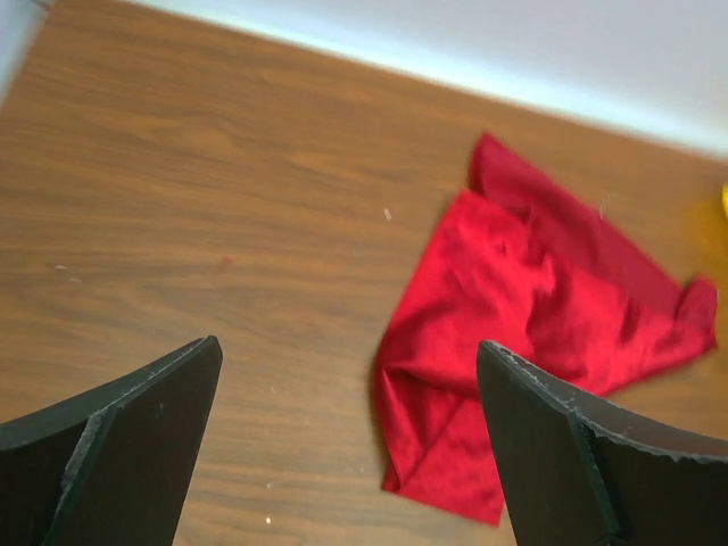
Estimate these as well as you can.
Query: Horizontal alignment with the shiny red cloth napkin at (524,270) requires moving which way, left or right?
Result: right
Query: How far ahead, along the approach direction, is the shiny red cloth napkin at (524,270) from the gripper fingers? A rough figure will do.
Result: 24cm
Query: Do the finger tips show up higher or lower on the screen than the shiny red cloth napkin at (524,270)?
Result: lower
